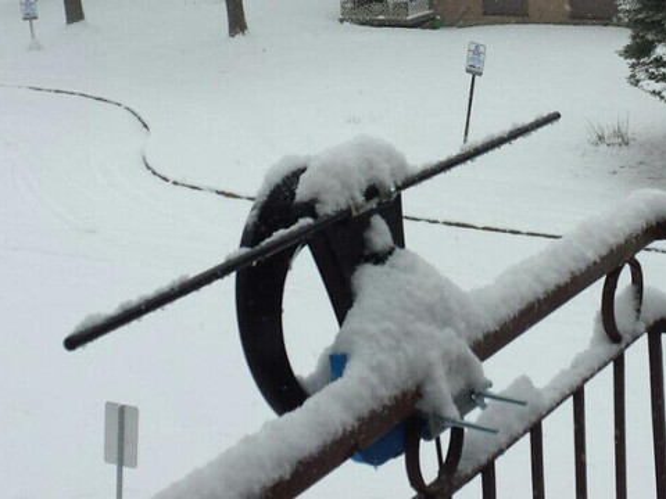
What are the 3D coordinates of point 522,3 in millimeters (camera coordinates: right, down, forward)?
(4621, -6009, 28980)

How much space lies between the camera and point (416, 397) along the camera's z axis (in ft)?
5.12

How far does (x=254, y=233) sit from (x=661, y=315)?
1254 millimetres

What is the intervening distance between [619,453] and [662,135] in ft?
56.7

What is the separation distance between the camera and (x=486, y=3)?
96.3 feet

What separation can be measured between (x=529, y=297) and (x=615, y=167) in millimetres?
16161

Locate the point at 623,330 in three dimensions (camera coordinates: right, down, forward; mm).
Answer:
(591, 165, 2413)

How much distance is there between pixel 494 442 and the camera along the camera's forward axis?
188 centimetres

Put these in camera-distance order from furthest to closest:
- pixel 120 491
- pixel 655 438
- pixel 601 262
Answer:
pixel 120 491 → pixel 655 438 → pixel 601 262

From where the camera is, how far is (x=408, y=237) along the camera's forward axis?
14316 mm

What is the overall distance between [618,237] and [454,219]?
12947mm

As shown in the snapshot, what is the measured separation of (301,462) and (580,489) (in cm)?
112

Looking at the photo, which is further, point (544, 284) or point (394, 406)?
point (544, 284)

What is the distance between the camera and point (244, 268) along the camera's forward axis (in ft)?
4.90

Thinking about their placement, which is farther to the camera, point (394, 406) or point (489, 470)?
point (489, 470)

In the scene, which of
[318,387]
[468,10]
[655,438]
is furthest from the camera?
[468,10]

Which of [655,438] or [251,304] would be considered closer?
[251,304]

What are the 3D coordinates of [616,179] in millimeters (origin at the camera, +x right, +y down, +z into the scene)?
(4048, -1000, 16925)

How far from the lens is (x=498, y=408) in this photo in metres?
1.97

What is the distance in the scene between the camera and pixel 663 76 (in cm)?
1620

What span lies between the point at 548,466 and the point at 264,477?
806 centimetres

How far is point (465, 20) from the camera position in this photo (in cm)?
2958

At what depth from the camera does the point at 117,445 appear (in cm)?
725
